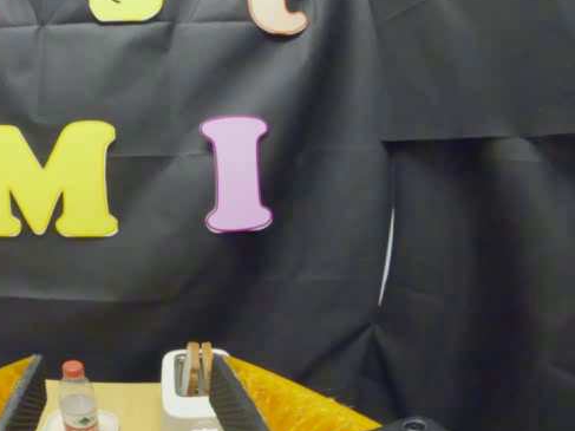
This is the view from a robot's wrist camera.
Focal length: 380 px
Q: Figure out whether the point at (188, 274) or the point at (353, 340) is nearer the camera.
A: the point at (188, 274)
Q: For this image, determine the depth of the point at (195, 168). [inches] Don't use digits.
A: thirty-three inches
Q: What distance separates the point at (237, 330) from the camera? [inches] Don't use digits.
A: thirty-seven inches
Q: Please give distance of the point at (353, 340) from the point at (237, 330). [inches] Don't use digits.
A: thirteen inches
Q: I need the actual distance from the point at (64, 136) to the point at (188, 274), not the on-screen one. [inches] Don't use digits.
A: nineteen inches
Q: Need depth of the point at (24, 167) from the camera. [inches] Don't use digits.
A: twenty-seven inches
